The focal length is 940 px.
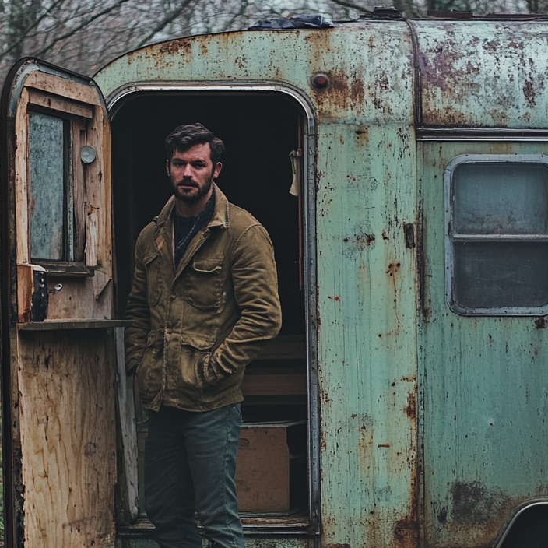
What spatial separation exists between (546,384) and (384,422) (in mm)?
812

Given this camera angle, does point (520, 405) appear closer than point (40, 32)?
Yes

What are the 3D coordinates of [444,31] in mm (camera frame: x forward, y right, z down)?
(4812, 872, -1237)

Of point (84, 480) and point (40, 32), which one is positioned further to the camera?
point (40, 32)

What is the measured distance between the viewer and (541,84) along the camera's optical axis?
4.64 metres

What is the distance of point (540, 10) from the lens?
9.80 metres

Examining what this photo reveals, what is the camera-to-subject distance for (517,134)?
461cm

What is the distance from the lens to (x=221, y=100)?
6404 mm

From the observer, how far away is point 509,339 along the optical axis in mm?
4587

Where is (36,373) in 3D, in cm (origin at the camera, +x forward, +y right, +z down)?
(423, -106, 44)

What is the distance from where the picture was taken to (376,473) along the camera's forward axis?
14.9 ft

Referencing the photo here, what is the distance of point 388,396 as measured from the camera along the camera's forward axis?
4.56 m

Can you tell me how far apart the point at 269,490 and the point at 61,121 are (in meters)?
2.15

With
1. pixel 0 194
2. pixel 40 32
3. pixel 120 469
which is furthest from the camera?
pixel 40 32

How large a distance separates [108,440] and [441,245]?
6.32 ft

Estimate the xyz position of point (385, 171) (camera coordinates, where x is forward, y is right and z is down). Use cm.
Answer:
(460, 55, -50)

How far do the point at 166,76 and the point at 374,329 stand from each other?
5.30 feet

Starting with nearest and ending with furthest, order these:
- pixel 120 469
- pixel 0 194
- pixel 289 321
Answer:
pixel 0 194
pixel 120 469
pixel 289 321

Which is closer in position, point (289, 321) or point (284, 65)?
point (284, 65)

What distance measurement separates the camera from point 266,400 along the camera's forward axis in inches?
225

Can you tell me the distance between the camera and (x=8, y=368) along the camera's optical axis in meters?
4.04

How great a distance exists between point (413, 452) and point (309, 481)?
20.7 inches

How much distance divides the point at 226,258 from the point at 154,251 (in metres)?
0.39
